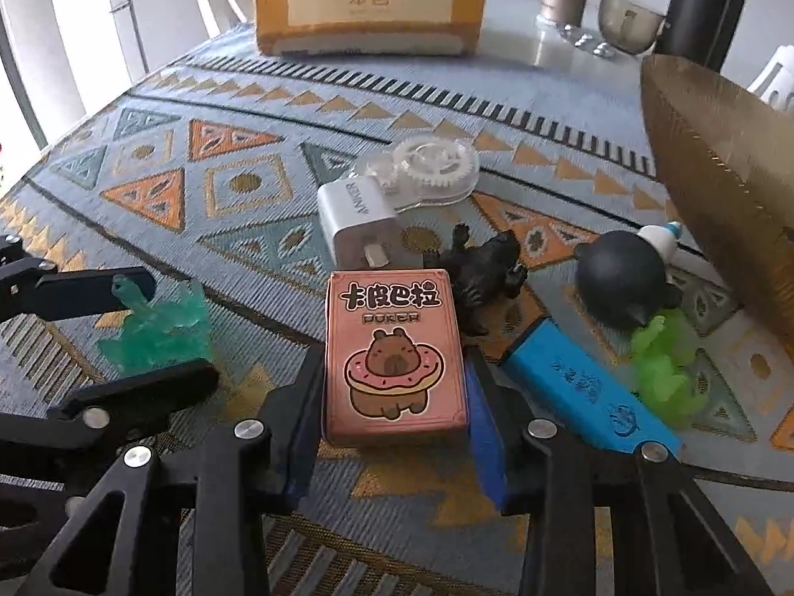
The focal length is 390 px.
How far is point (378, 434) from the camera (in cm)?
9.4
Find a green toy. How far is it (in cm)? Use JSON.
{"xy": [162, 334], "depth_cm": 11.9}
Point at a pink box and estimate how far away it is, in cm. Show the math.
Position in the image: (393, 348)
Edges: (326, 359), (461, 355)
Size in pixels = √((461 − 326)² + (359 − 355)²) = 135 px
Actual size ≈ 3.9 cm
Distance = focal length × actual size ÷ size in pixels = 390 × 3.9 ÷ 135 = 11.3 cm
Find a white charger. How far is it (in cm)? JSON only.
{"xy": [359, 222], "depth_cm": 13.7}
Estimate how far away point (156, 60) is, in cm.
78.1
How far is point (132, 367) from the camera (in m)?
0.111
